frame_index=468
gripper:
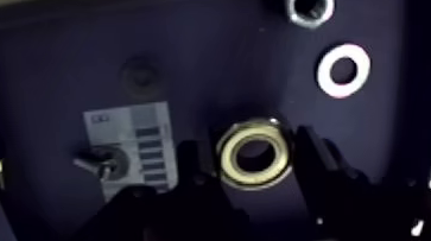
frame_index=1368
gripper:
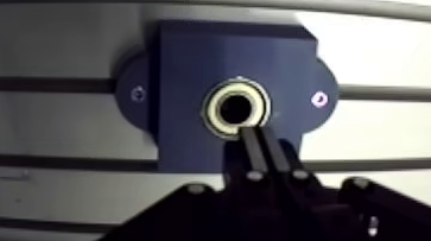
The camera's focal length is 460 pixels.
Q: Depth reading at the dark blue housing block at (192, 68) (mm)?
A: 211 mm
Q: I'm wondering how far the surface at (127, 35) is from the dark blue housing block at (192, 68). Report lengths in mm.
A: 40 mm
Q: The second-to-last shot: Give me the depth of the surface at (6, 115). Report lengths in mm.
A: 181 mm
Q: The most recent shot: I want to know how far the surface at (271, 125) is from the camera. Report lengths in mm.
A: 229 mm
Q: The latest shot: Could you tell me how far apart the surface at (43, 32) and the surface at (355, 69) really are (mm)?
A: 170 mm
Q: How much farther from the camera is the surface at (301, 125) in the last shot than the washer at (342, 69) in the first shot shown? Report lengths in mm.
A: 43 mm
